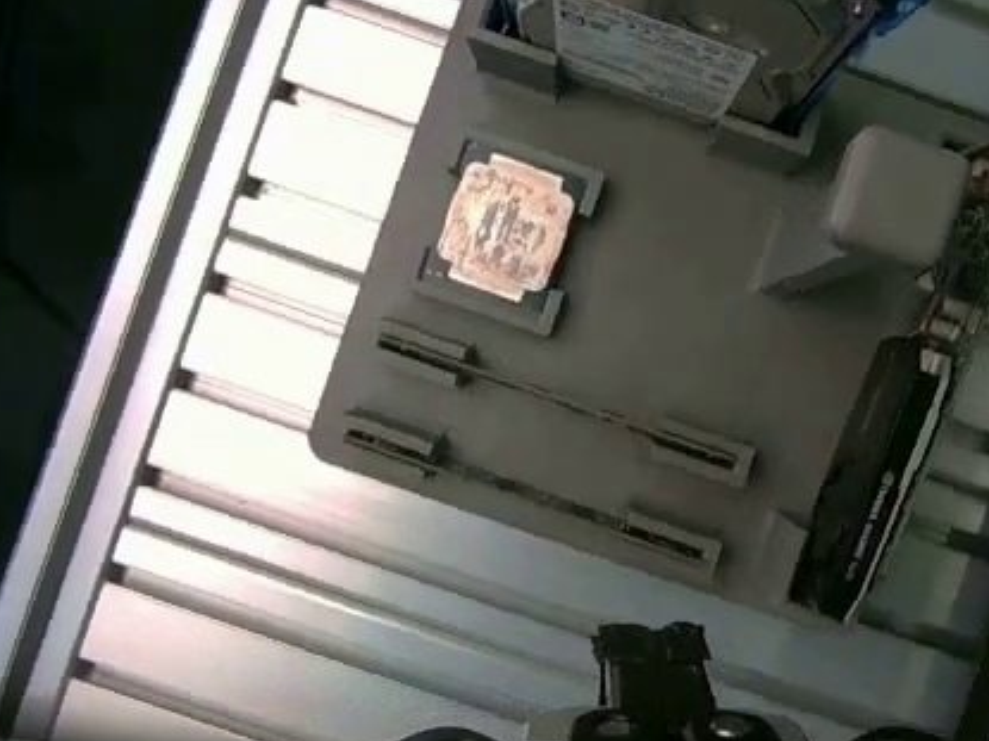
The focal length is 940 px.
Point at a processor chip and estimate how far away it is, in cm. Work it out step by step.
Position in the image: (511, 208)
Edge pixels: (483, 289), (527, 166)
Size in the image = √((527 − 483)² + (289 − 166)²) = 131 px
Real size ≈ 4.8 cm
Distance from the camera = focal length × real size ÷ size in the image = 940 × 4.8 ÷ 131 = 34.4 cm
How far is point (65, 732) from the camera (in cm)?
36.2
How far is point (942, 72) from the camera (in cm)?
37.0
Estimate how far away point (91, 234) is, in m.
1.149
